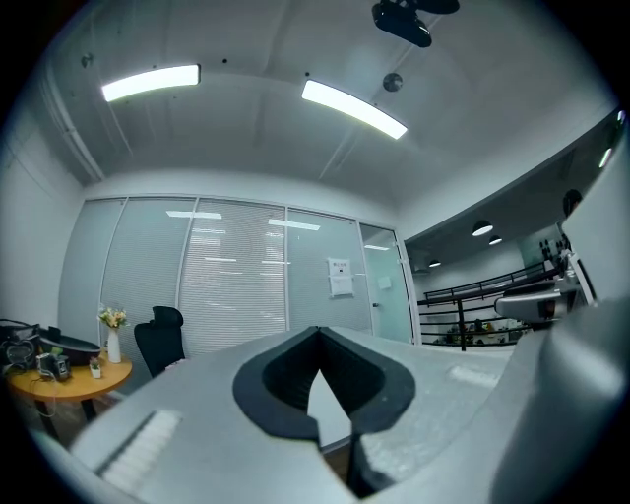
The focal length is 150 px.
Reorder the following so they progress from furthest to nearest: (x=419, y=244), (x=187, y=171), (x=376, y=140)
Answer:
1. (x=419, y=244)
2. (x=376, y=140)
3. (x=187, y=171)

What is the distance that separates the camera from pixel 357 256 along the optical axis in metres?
2.023

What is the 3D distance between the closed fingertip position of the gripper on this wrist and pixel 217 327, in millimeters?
1529

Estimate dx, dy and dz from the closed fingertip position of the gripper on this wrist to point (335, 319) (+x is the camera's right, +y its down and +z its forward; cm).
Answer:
(19.3, 69.4, 150.8)

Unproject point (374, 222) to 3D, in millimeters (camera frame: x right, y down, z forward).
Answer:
(962, -531, 2397)

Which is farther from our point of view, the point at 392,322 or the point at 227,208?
the point at 392,322

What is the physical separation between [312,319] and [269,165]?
7.009 ft

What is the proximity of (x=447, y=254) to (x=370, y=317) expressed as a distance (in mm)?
5841

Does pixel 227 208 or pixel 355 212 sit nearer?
pixel 227 208

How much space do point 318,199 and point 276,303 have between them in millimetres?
1517

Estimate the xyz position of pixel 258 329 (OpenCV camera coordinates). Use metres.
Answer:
(-0.567, 0.720, 1.284)

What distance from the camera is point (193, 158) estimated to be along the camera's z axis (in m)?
1.499

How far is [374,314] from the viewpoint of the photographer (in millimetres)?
2010

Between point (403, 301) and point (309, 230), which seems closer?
point (309, 230)

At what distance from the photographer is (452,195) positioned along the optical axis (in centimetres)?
170.1

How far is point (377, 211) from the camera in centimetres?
254.0

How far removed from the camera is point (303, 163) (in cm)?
218.2

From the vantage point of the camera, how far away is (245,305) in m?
1.311

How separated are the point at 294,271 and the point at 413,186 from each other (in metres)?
2.621

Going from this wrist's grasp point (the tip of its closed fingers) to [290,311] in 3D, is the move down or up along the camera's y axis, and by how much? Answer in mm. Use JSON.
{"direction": "down", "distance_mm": 539}

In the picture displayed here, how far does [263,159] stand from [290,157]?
451 mm

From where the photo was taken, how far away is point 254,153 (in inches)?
74.65

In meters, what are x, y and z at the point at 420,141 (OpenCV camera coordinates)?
(1.864, -2.050, 1.982)

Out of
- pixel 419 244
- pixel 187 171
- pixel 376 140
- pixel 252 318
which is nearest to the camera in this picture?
pixel 252 318

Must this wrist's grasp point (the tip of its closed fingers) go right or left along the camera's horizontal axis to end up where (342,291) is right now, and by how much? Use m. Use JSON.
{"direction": "right", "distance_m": 0.287}

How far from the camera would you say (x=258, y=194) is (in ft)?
5.705

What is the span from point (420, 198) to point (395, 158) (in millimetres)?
924
